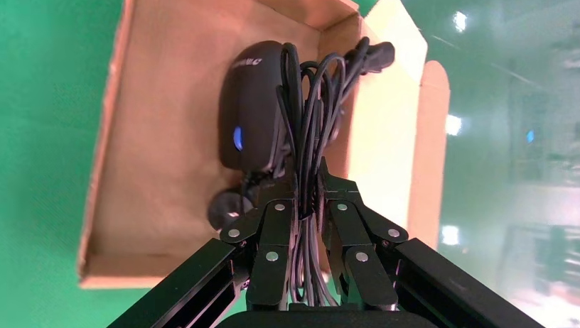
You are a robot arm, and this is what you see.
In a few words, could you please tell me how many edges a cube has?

Twelve edges

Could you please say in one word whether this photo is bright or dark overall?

Bright

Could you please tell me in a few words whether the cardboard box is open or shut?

It is open.

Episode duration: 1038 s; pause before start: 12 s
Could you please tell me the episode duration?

1038 seconds

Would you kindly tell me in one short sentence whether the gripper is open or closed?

The gripper is closed around some black cables.

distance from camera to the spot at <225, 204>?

0.247 m

